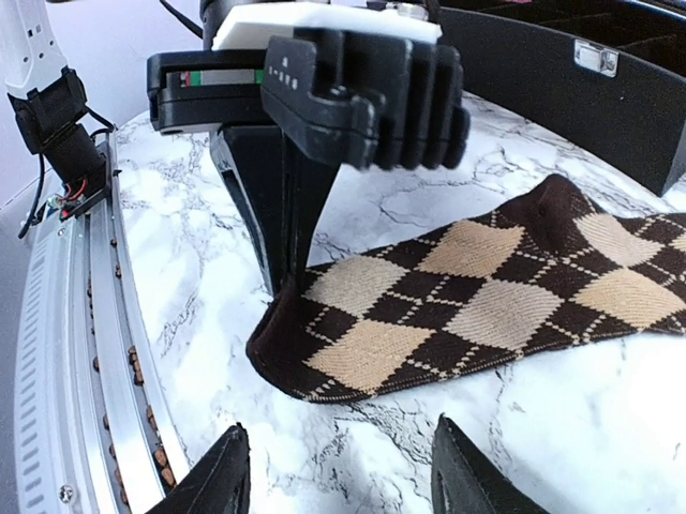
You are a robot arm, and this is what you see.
Please verify whether the lens is less than 8 inches from the point at (x=367, y=318).
Answer: yes
Distance from camera to the point at (x=564, y=201) minus distance to the point at (x=292, y=126): what is it? (Unit: inches) Reply in plain English.
Answer: Measured from the camera, the point at (x=564, y=201) sits behind the point at (x=292, y=126) by 3.8 inches.
Quick one: depth of the point at (x=500, y=170)? (Unit: inches) Reply in plain English.
Answer: From where the picture was taken, the point at (x=500, y=170) is about 8.3 inches away.
Can you see whether the point at (x=250, y=273) or the point at (x=266, y=21) is farther from the camera? Reply in plain English.
Answer: Between the point at (x=266, y=21) and the point at (x=250, y=273), the one that lies farther from the camera is the point at (x=250, y=273).
Checking: how far is the point at (x=41, y=416) from my camera right now? (Unit: inches) Reply in plain English.
Answer: The point at (x=41, y=416) has a depth from the camera of 6.4 inches.
Distance, the point at (x=41, y=416) to the point at (x=367, y=318)? (Unit: inches) Reply in plain English.
Answer: A string stretched from the point at (x=41, y=416) to the point at (x=367, y=318) would measure 8.2 inches.
